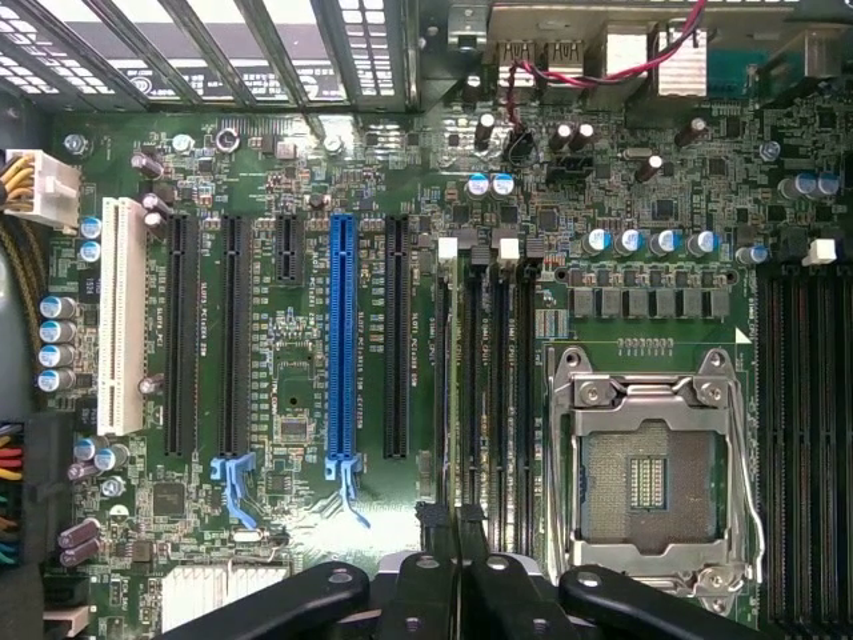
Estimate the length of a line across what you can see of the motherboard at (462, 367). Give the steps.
Physical span: about 27.1 cm
Edges: (59, 376), (756, 361)
Apparent span = sqrt((756 - 59)^2 + (376 - 361)^2) = 697 px
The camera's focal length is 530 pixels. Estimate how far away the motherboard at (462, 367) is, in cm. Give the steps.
Distance from the camera = focal length * physical span / apparent span = 530 * 27.1 / 697 = 20.6 cm
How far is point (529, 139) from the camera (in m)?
0.194
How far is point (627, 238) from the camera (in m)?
0.200
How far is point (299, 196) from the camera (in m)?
0.206
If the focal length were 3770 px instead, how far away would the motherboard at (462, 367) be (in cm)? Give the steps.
Distance from the camera = focal length * physical span / apparent span = 3770 * 27.1 / 697 = 146.6 cm
